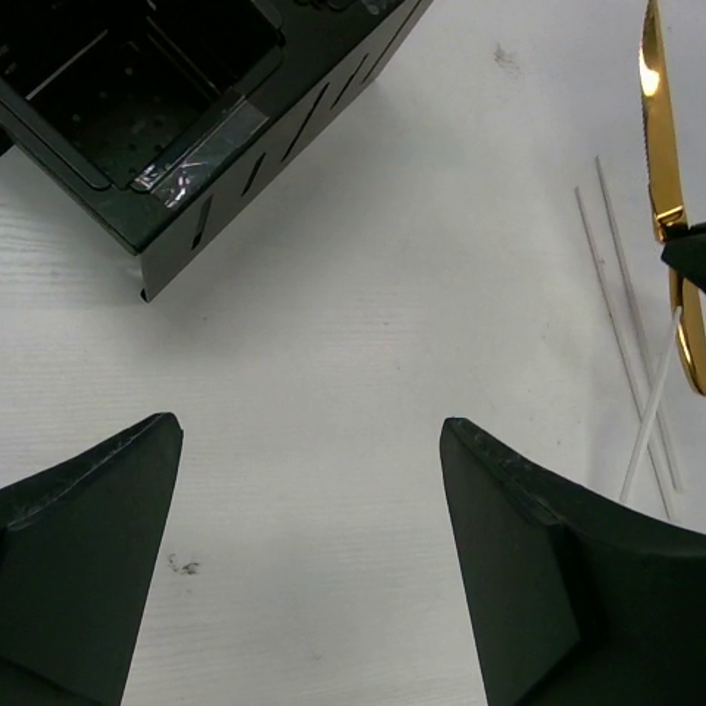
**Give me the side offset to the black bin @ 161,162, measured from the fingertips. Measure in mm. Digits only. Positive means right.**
-46

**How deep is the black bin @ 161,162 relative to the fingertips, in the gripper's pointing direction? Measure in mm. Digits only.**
75

